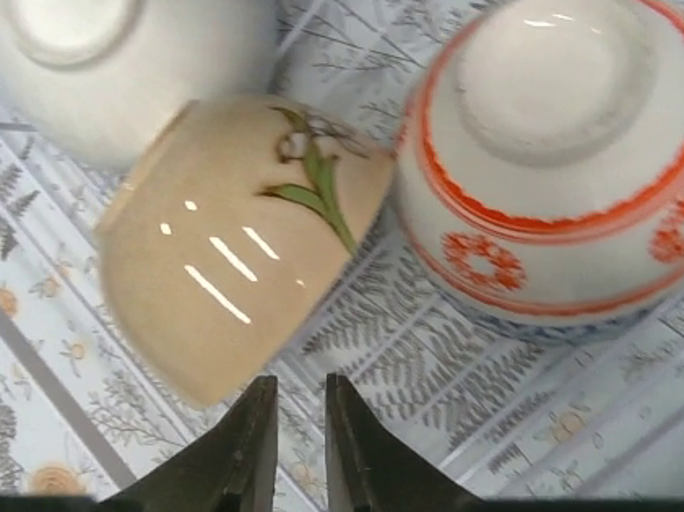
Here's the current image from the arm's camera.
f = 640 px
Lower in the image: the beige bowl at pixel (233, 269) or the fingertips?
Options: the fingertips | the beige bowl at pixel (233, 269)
the fingertips
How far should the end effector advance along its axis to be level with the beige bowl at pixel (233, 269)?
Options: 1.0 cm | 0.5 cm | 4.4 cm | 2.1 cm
4.4 cm
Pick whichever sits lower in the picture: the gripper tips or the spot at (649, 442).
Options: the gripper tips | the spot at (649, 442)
the spot at (649, 442)
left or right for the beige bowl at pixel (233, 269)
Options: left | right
left
